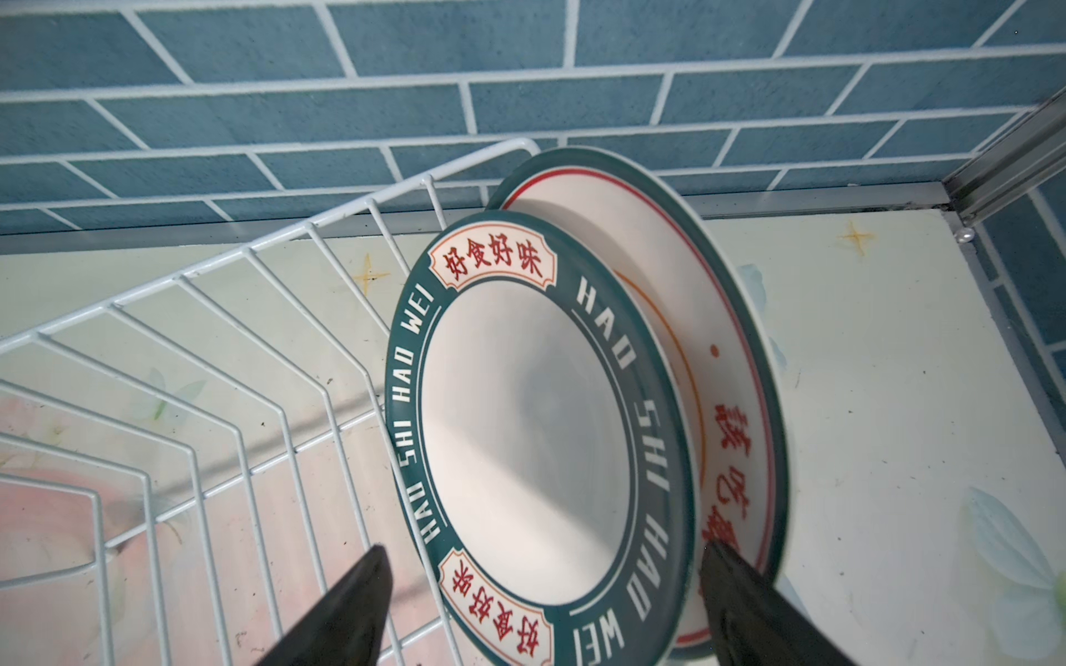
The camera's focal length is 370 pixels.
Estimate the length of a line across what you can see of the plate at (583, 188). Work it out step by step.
Actual size ≈ 11.9 cm
Edge pixels: (553, 149), (787, 511)
Size in the image = √((787 - 553)² + (511 - 149)²) = 431 px
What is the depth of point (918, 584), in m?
0.22
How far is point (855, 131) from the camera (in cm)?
28.2
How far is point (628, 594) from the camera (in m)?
0.12
